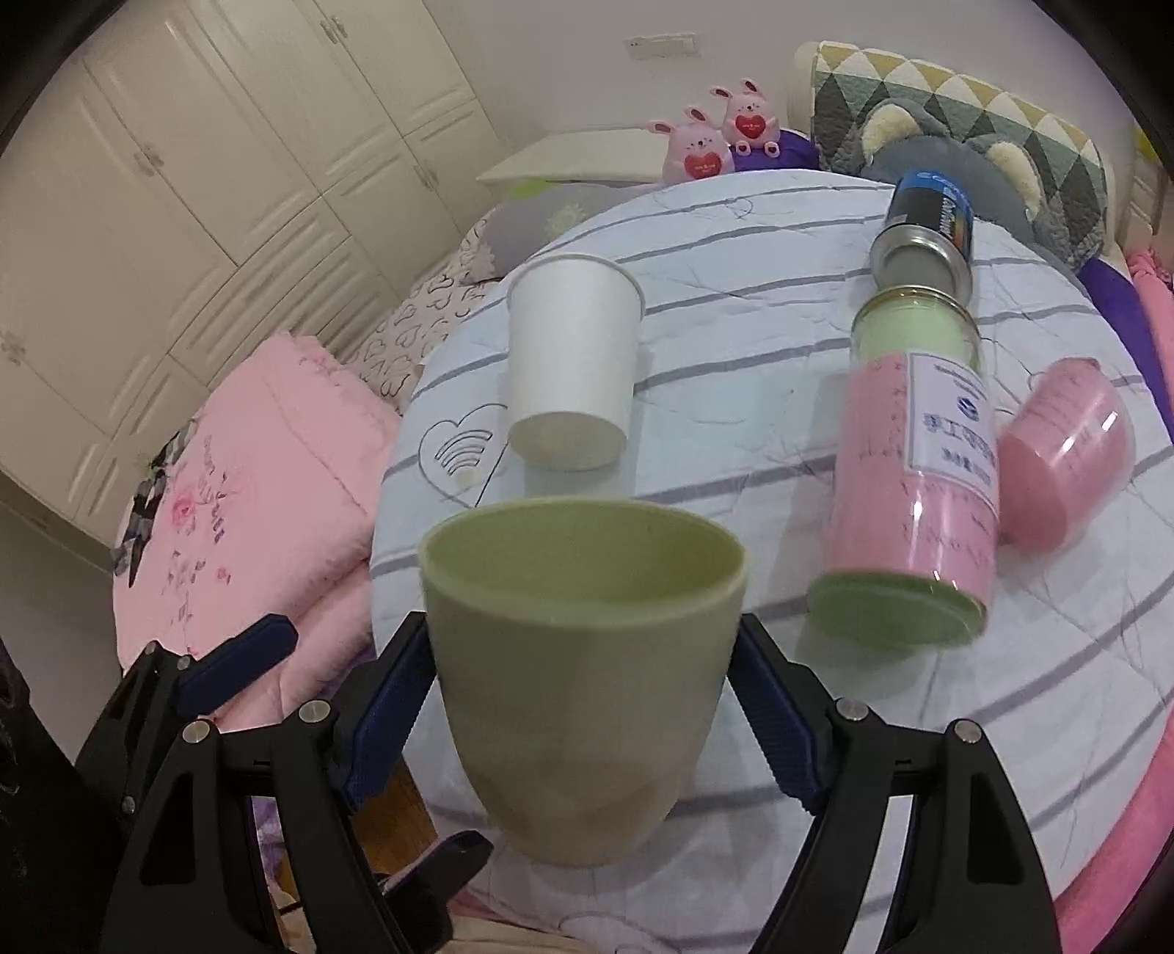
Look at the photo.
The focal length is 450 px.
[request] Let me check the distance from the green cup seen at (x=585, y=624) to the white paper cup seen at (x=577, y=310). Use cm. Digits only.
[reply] 15.8
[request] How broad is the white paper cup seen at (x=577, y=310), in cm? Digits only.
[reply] 5.8
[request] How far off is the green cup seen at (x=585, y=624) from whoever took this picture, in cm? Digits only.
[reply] 7.4
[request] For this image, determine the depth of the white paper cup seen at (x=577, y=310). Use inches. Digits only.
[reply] 7.5
